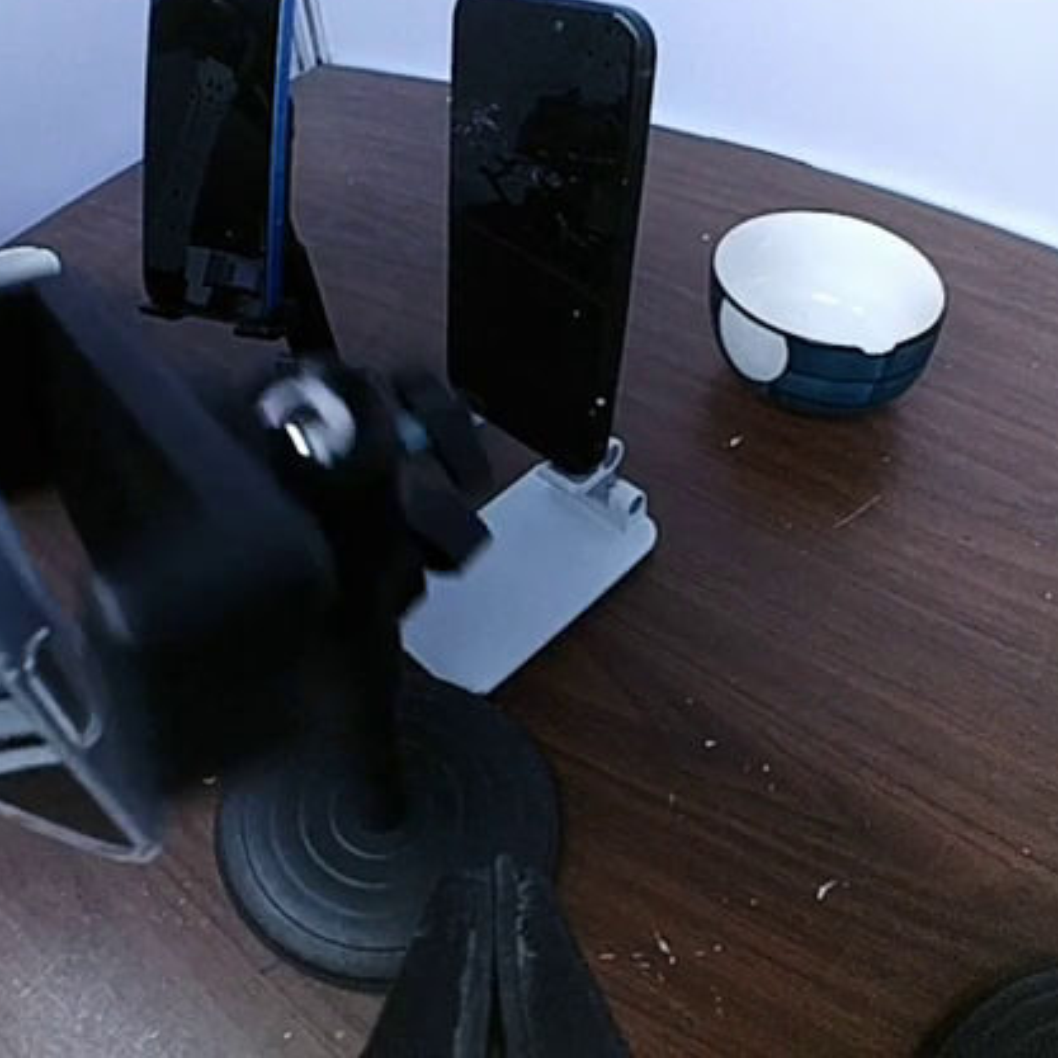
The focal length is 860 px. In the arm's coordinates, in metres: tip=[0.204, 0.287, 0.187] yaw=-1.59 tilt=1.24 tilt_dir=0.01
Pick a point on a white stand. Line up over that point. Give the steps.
White stand: pixel (572, 536)
Going straight down, the gripper lands: below the picture
Offset right in the picture ≈ 0.017 m
Offset up in the picture ≈ 0.199 m
Picture right, in the arm's axes = (cos(yaw), sin(yaw)) = (cos(-1.59), sin(-1.59)) = (-0.019, -1.000)
Picture up, in the arm's axes = (-sin(yaw), cos(yaw)) = (1.000, -0.019)
Move = offset right * picture right + offset up * picture up = 0.017 * (-0.019, -1.000) + 0.199 * (1.000, -0.019) = (0.199, -0.021) m
New position = tip + move = (0.204, 0.287) + (0.199, -0.021) = (0.403, 0.266) m
Length of the move = sqrt(0.199^2 + (-0.021)^2) = 0.200 m
Lined up already (within 0.02 m)? 0.200 >= 0.02, so no
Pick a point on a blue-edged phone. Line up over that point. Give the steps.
Blue-edged phone: pixel (222, 6)
Going straight down, the gripper lands: below the picture
Offset right in the picture ≈ -0.092 m
Offset up in the picture ≈ 0.290 m
Picture right, in the arm's axes = (cos(yaw), sin(yaw)) = (cos(-1.59), sin(-1.59)) = (-0.019, -1.000)
Picture up, in the arm's axes = (-sin(yaw), cos(yaw)) = (1.000, -0.019)
Move = offset right * picture right + offset up * picture up = -0.092 * (-0.019, -1.000) + 0.290 * (1.000, -0.019) = (0.292, 0.086) m
New position = tip + move = (0.204, 0.287) + (0.292, 0.086) = (0.496, 0.373) m
Length of the move = sqrt(0.292^2 + 0.086^2) = 0.304 m
Lined up already (within 0.02 m)? 0.304 >= 0.02, so no
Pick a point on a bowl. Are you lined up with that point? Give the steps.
Bowl: pixel (825, 303)
Going straight down, the gripper lands: below the picture
Offset right in the picture ≈ 0.163 m
Offset up in the picture ≈ 0.324 m
Picture right, in the arm's axes = (cos(yaw), sin(yaw)) = (cos(-1.59), sin(-1.59)) = (-0.019, -1.000)
Picture up, in the arm's axes = (-sin(yaw), cos(yaw)) = (1.000, -0.019)
Move = offset right * picture right + offset up * picture up = 0.163 * (-0.019, -1.000) + 0.324 * (1.000, -0.019) = (0.321, -0.169) m
New position = tip + move = (0.204, 0.287) + (0.321, -0.169) = (0.525, 0.118) m
Length of the move = sqrt(0.321^2 + (-0.169)^2) = 0.363 m
Lined up (within 0.02 m)? 0.363 >= 0.02, so no
